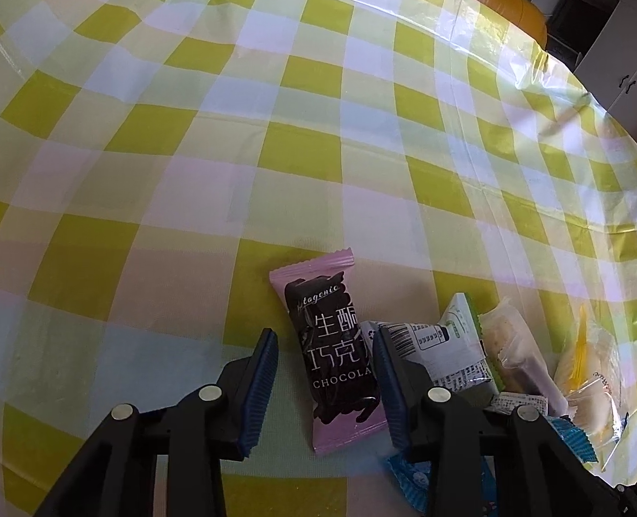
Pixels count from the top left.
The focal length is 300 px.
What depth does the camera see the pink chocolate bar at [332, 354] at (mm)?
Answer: 112 mm
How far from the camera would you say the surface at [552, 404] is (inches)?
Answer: 4.4 in
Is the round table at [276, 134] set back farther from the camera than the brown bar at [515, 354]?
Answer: yep
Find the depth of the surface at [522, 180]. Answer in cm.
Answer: 27.8 cm
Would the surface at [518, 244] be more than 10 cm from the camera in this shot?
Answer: yep
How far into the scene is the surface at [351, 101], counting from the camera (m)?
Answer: 0.250 m
